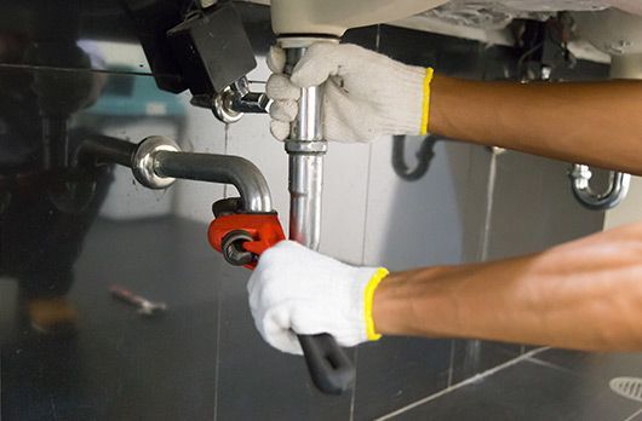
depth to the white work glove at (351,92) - 44.9 in.
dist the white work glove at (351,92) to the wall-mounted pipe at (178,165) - 7.9 in.
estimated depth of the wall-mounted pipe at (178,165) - 45.7 in.
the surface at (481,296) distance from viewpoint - 35.6 in.
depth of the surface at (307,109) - 42.0 in.
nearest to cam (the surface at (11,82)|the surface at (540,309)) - The surface at (540,309).
